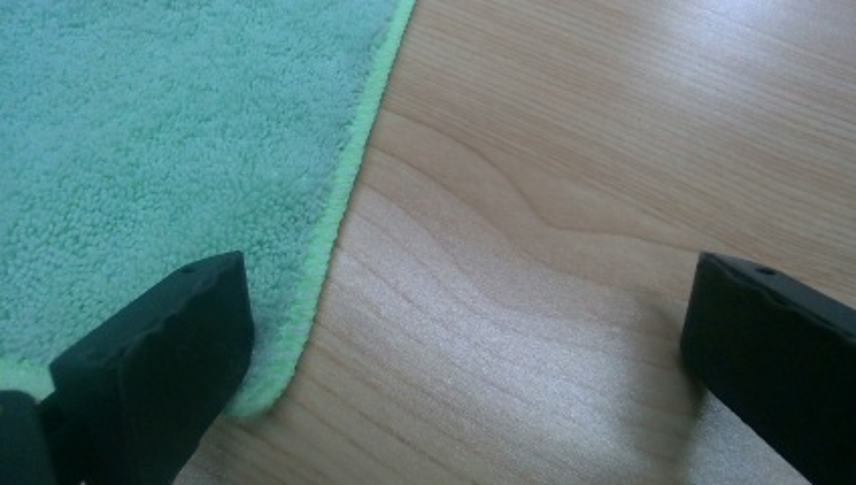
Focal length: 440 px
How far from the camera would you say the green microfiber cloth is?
12.1 centimetres
